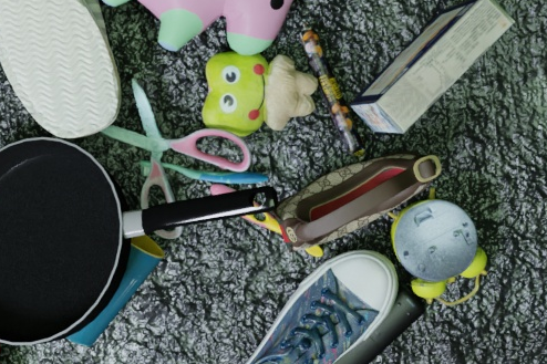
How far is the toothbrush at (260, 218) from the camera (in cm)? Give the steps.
Opposite edges: (211, 185), (321, 257)
Real span parallel to the image plane ~ 13.7 cm
Apparent span = sqrt((321 - 211)**2 + (257 - 185)**2) = 131 px
Focal length ~ 1020 px
Depth = focal length * real span / apparent span = 1020 * 13.7 / 131 = 106.7 cm
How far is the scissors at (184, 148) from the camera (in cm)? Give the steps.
Opposite edges: (136, 107), (268, 180)
Real span parallel to the image plane ~ 15.4 cm
Apparent span = sqrt((268 - 136)**2 + (180 - 107)**2) = 151 px
Depth = focal length * real span / apparent span = 1020 * 15.4 / 151 = 104.0 cm
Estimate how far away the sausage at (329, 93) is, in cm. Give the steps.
Opposite edges: (305, 29), (360, 159)
Real span parallel to the image plane ~ 14.6 cm
Apparent span = sqrt((360 - 305)**2 + (159 - 29)**2) = 141 px
Depth = focal length * real span / apparent span = 1020 * 14.6 / 141 = 105.6 cm
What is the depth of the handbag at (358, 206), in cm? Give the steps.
Opposite edges: (281, 234), (437, 156)
Real span parallel to the image plane ~ 16.9 cm
Apparent span = sqrt((437 - 281)**2 + (234 - 156)**2) = 174 px
Depth = focal length * real span / apparent span = 1020 * 16.9 / 174 = 99.1 cm
